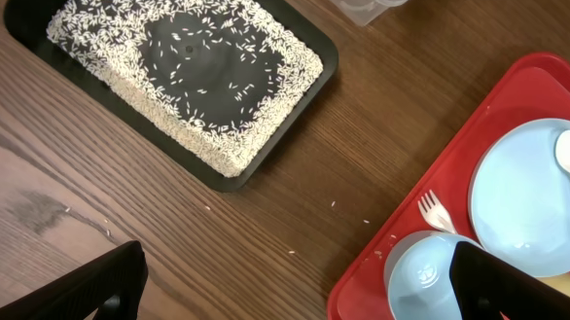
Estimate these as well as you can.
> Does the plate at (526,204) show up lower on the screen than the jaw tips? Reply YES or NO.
NO
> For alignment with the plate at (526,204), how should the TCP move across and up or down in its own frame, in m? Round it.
right: 0.27 m and down: 0.16 m
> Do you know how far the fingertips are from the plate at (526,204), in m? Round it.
0.39 m
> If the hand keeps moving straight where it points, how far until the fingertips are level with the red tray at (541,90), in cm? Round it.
29 cm
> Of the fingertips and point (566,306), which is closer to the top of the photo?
the fingertips
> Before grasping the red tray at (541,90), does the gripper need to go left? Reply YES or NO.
NO
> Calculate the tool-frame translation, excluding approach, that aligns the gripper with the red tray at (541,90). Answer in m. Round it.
right: 0.29 m and down: 0.03 m
